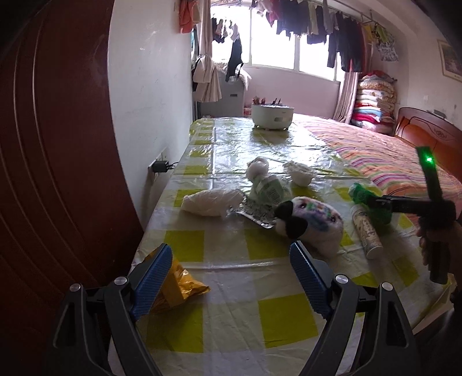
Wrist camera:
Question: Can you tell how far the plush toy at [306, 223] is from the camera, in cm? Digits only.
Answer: 20.3

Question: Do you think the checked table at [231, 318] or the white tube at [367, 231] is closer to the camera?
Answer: checked table

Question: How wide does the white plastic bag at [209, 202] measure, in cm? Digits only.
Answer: 4.0

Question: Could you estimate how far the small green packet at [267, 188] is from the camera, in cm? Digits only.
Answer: 27.0

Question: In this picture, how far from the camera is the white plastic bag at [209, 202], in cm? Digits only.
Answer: 25.3

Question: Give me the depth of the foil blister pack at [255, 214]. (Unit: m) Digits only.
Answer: 0.260

